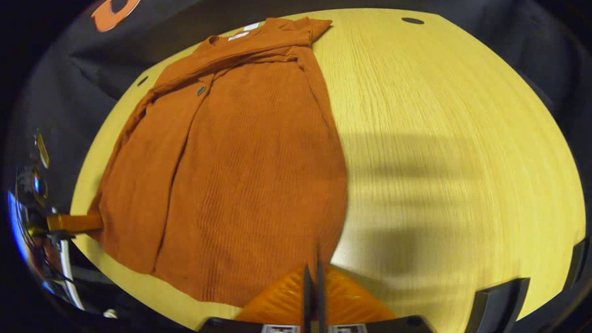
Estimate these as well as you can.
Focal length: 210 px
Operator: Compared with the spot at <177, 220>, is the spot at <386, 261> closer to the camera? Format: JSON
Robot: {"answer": true}
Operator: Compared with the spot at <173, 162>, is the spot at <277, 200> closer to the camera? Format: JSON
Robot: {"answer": true}
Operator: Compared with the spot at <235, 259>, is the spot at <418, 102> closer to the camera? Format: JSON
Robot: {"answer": false}
